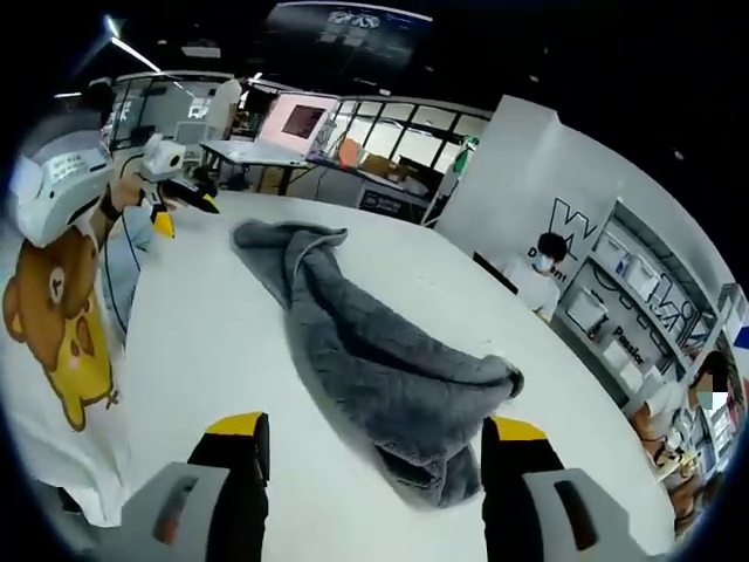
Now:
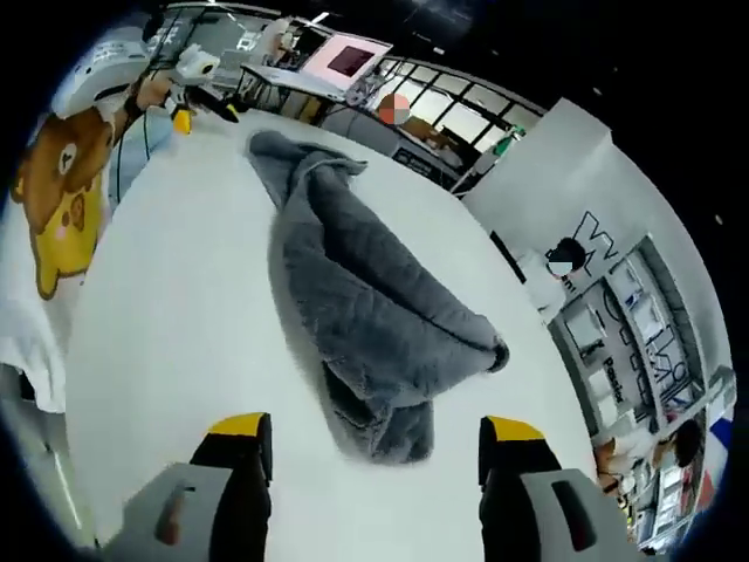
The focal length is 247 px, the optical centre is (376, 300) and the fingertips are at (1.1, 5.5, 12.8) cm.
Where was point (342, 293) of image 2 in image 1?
[374, 384]
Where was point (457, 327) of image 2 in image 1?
[473, 376]
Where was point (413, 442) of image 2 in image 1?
[466, 482]
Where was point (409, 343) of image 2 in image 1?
[439, 406]
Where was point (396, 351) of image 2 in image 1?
[431, 417]
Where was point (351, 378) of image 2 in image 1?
[405, 453]
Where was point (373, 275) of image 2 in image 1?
[394, 359]
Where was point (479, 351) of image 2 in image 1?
[497, 386]
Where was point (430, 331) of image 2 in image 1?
[452, 389]
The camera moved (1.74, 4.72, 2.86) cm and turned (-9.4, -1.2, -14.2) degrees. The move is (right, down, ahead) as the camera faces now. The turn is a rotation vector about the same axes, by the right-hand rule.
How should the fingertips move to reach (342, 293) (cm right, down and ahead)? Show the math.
In image 1: (374, 384)
Lens distortion: too large to triangulate
Estimated depth ≈ 21.4 cm
Right of the camera = (x - centre x) · depth / focal length = (342 - 376) · 21.4 / 247 = -2.9 cm
Down from the camera = (y - centre y) · depth / focal length = (293 - 300) · 21.4 / 247 = -0.6 cm
From the fingertips = (right, down, depth) - fingertips = (-2.9, -0.6, 21.4) - (1.1, 5.5, 12.8) = (-4.0, -6.1, 8.6) cm
Would closing now pinch that exact spot? no
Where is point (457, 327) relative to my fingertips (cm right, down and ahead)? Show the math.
In image 1: (473, 376)
Lens distortion: too large to triangulate
Estimated depth ≈ 26.0 cm
Right of the camera ≈ 8.8 cm
Down from the camera ≈ 3.0 cm
From the fingertips = (right, down, depth) - fingertips = (8.8, 3.0, 26.0) - (1.1, 5.5, 12.8) = (7.7, -2.5, 13.2) cm
Would closing now pinch that exact spot? no
